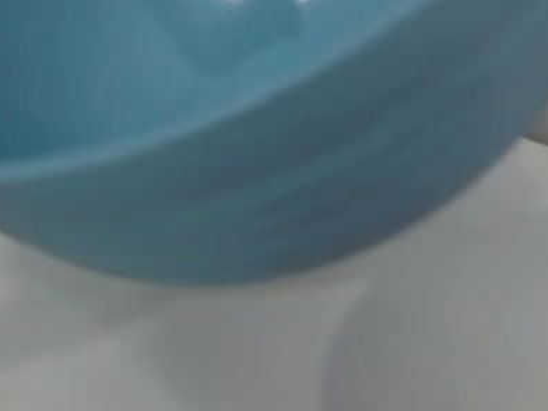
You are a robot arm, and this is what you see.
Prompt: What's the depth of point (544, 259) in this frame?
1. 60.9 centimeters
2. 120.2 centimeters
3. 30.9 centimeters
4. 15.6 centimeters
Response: 3

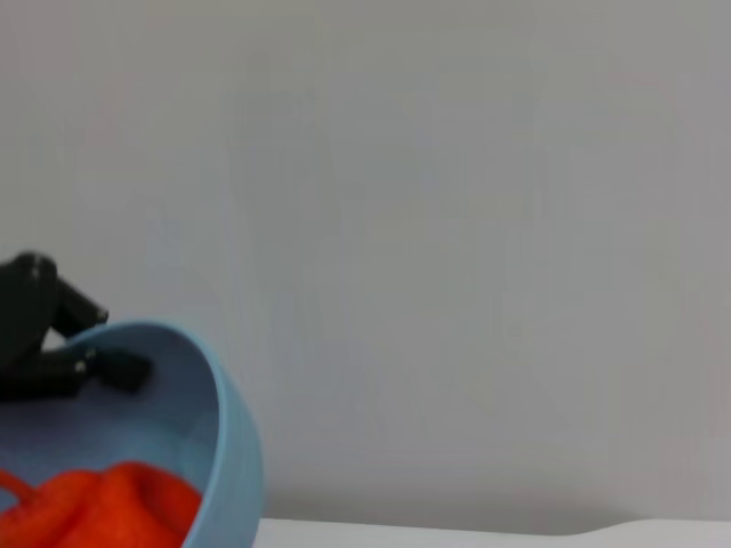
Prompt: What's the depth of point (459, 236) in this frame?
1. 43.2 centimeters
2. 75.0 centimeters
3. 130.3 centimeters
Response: 1

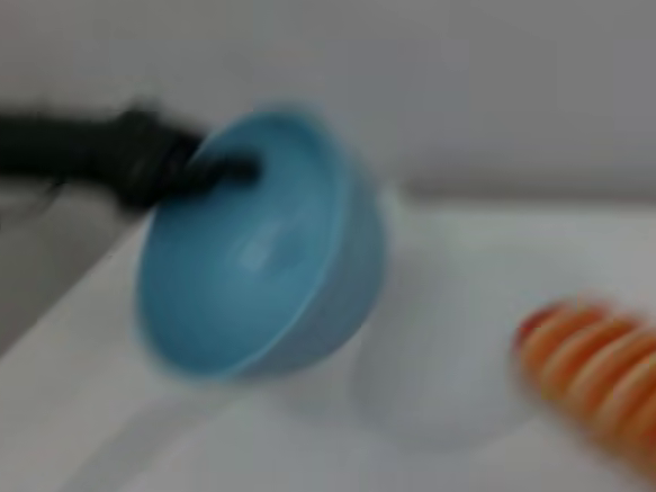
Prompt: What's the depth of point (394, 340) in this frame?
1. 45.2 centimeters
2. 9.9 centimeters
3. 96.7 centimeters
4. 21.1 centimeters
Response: 1

